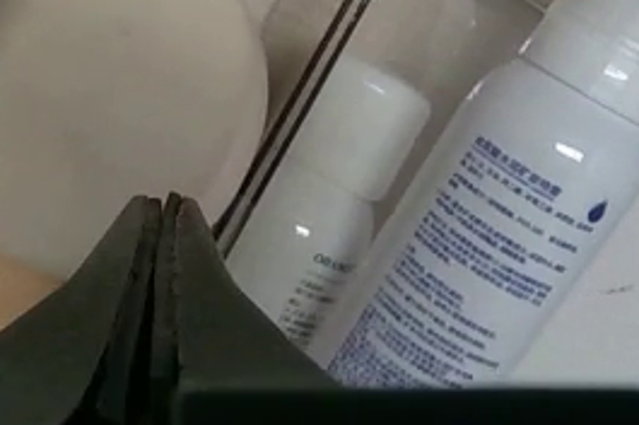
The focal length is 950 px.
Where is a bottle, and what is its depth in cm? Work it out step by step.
Location: (531, 172)
Opposite edges: (447, 130), (603, 239)
Size in the image = sqrt((603 - 447)**2 + (239 - 130)**2) = 190 px
Physical size ~ 4.0 cm
Depth = focal length * physical size / size in the image = 950 * 4.0 / 190 = 20.0 cm
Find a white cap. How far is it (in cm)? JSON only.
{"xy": [628, 32], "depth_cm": 19.7}
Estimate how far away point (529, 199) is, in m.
0.198
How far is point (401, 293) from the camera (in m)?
0.211
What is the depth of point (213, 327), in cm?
9.3
